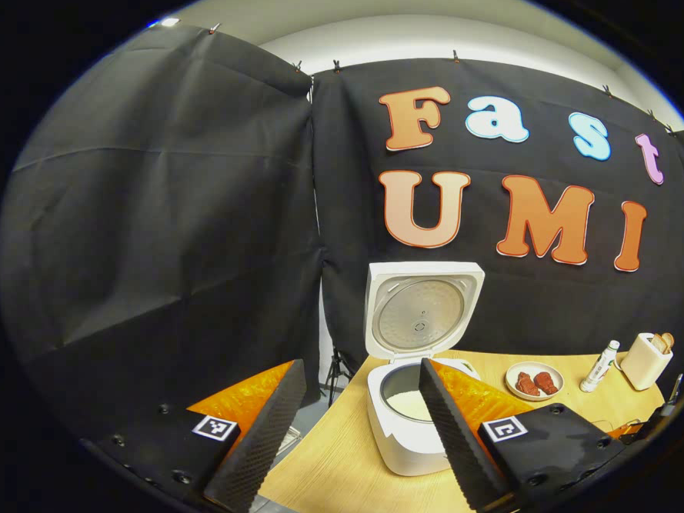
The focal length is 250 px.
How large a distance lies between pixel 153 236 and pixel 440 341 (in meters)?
0.690

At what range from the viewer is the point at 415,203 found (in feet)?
2.696

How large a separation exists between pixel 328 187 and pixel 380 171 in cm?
23.6

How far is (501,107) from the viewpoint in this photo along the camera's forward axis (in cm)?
58.3

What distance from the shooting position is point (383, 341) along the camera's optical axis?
1.498 feet

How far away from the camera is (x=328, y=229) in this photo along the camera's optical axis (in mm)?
1028

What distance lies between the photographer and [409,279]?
1.296ft

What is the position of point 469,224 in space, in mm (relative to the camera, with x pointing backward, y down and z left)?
(-736, -126, -424)

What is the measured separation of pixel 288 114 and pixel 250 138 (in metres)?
0.277

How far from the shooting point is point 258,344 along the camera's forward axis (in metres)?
0.755

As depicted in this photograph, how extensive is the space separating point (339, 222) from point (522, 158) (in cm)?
76.1

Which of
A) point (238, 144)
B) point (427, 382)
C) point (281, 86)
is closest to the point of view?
point (427, 382)

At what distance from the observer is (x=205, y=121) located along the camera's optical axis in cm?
52.7

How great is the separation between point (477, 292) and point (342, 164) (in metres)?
0.787

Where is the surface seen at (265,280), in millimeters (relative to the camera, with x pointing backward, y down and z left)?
(-791, 89, 255)

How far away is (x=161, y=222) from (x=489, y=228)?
949 mm

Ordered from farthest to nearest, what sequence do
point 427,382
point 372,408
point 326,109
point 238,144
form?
point 326,109 → point 238,144 → point 372,408 → point 427,382

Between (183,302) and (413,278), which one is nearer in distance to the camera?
(413,278)

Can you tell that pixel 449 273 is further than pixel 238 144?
No

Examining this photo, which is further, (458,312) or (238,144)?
(238,144)

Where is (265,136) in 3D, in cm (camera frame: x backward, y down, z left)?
(-74.7, -48.0, 27.8)

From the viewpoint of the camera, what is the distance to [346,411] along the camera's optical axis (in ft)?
1.610

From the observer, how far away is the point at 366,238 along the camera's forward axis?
982 mm
